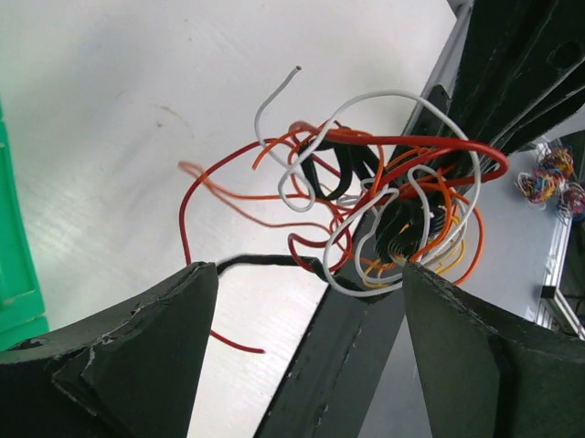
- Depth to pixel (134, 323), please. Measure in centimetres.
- Roughly 8.8 centimetres.
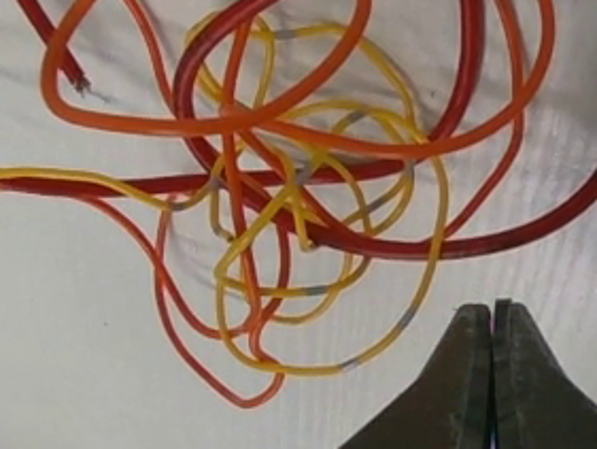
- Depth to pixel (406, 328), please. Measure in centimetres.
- Roughly 20.8 centimetres.
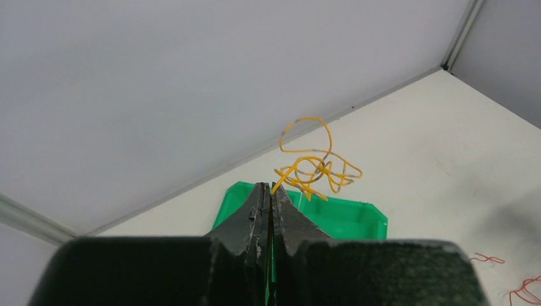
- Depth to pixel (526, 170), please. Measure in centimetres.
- Roughly 62.4 centimetres.
